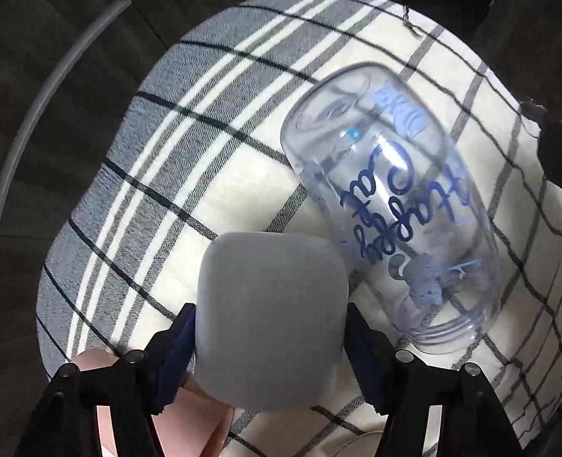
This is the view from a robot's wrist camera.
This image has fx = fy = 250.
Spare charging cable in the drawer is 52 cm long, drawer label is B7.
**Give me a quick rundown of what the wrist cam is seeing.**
A black gripper has its fingers on either side of a grey rounded block-like object. Next to it lies a clear container with blue lettering, on striped and checked cloth behind a dark net. Part of a pink object shows at the lower left.

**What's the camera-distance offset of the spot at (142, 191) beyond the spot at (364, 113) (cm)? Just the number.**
8.0

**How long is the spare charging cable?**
52 cm

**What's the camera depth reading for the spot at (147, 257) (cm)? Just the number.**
15.0

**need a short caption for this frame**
Gripper holding a grey object beside a clear container

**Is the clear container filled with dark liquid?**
No, it looks empty.

